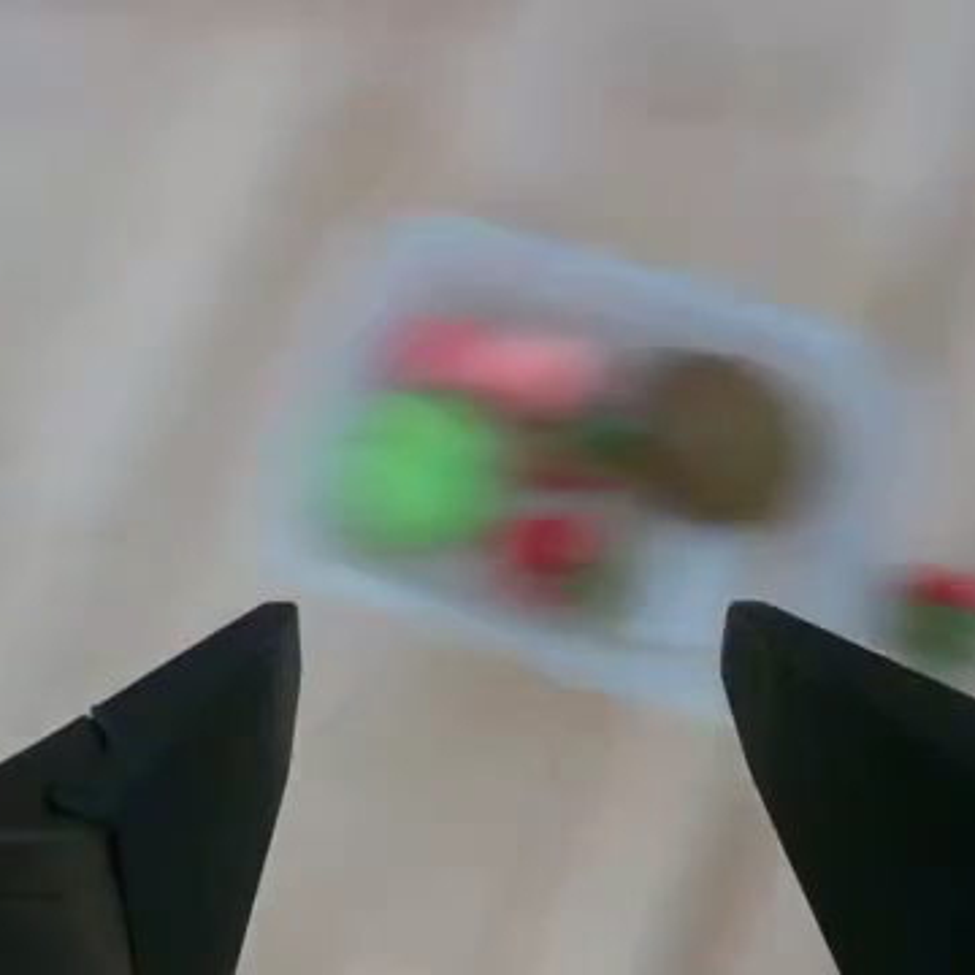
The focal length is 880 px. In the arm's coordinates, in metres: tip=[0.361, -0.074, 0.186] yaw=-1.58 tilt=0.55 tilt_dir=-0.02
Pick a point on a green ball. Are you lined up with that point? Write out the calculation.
Green ball: pixel (421, 478)
Where the gripper would land: (466, 665)
Error right in the picture ≈ -0.016 m
Error up in the picture ≈ 0.057 m
Picture right, in the arm's axes = (cos(yaw), sin(yaw)) = (cos(-1.58), sin(-1.58)) = (-0.009, -1.000)
Picture up, in the arm's axes = (-sin(yaw), cos(yaw)) = (1.000, -0.009)
Move = error right × picture right + error up × picture up = -0.016 × (-0.009, -1.000) + 0.057 × (1.000, -0.009) = (0.057, 0.015) m
New position = tip + move = (0.361, -0.074) + (0.057, 0.015) = (0.418, -0.059) m
Length of the move = √(0.057² + 0.015²) = 0.059 m
Lined up (within 0.02 m)? 0.059 ≥ 0.02, so no
